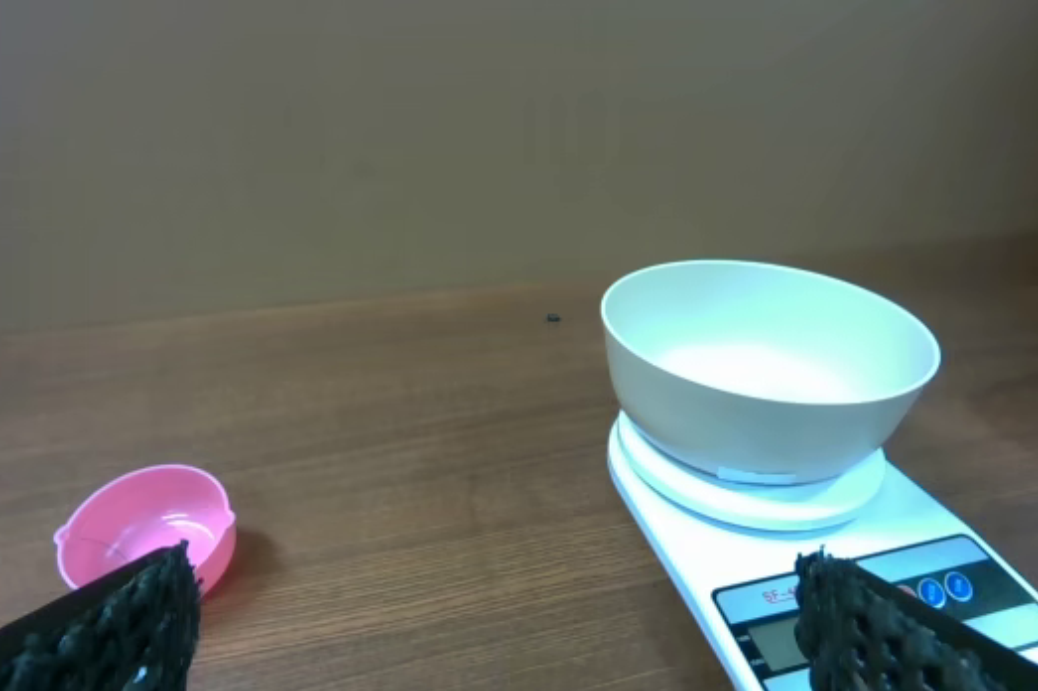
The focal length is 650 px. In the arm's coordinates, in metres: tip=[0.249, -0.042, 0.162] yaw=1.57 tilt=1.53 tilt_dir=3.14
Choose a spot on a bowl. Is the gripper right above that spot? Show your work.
Bowl: at (773, 366)
Where the gripper would land: below the picture
Error right in the picture ≈ 0.164 m
Error up in the picture ≈ 0.287 m
Picture right, in the arm's axes = (cos(yaw), sin(yaw)) = (cos(1.57), sin(1.57)) = (0.001, 1.000)
Picture up, in the arm's axes = (-sin(yaw), cos(yaw)) = (-1.000, 0.001)
Move = error right × picture right + error up × picture up = 0.164 × (0.001, 1.000) + 0.287 × (-1.000, 0.001) = (-0.287, 0.164) m
Goal = tip + move = (0.249, -0.042) + (-0.287, 0.164) = (-0.038, 0.122) m
Length of the move = √((-0.287)² + 0.164²) = 0.331 m
Lined up (within 0.02 m)? 0.331 ≥ 0.02, so no
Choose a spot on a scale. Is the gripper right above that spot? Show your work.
Scale: at (715, 523)
Where the gripper would land: below the picture
Error right in the picture ≈ 0.099 m
Error up in the picture ≈ 0.171 m
Picture right, in the arm's axes = (cos(yaw), sin(yaw)) = (cos(1.57), sin(1.57)) = (0.001, 1.000)
Picture up, in the arm's axes = (-sin(yaw), cos(yaw)) = (-1.000, 0.001)
Move = error right × picture right + error up × picture up = 0.099 × (0.001, 1.000) + 0.171 × (-1.000, 0.001) = (-0.171, 0.099) m
Goal = tip + move = (0.249, -0.042) + (-0.171, 0.099) = (0.078, 0.057) m
Length of the move = √((-0.171)² + 0.099²) = 0.198 m
Lined up (within 0.02 m)? 0.198 ≥ 0.02, so no
